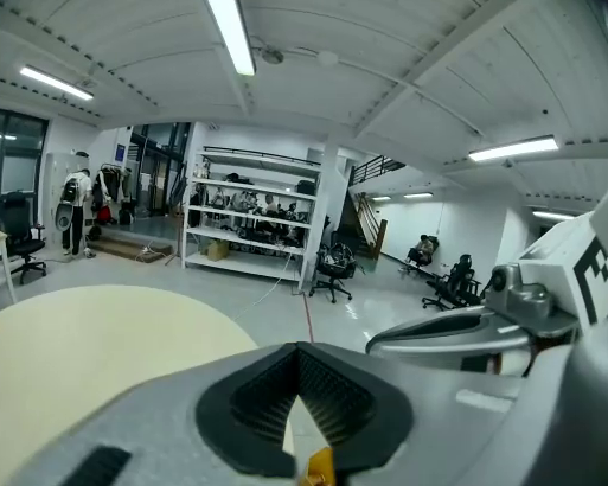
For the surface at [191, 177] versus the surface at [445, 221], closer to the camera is the surface at [191, 177].
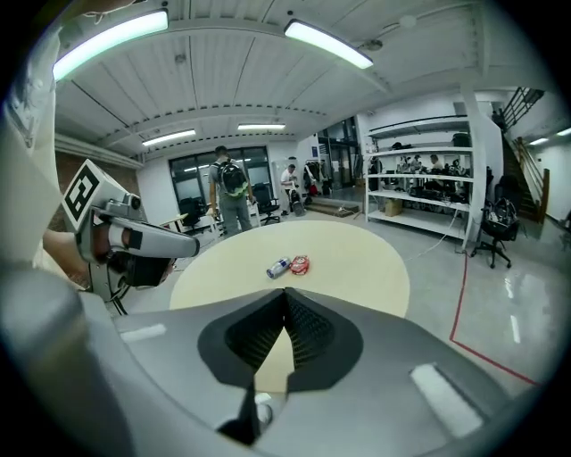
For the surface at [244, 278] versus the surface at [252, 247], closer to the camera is the surface at [244, 278].
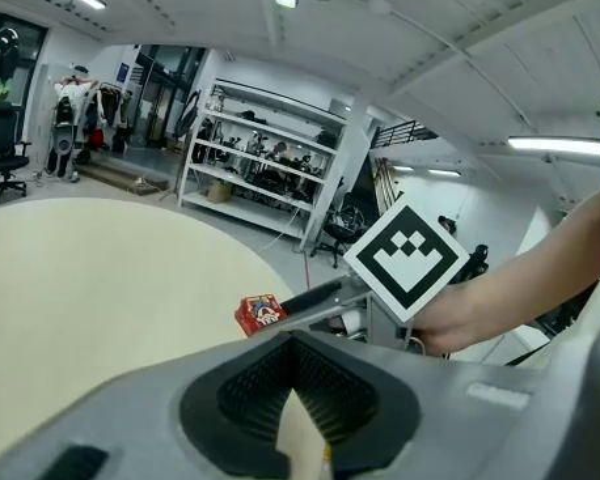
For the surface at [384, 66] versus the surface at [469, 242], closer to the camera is the surface at [384, 66].
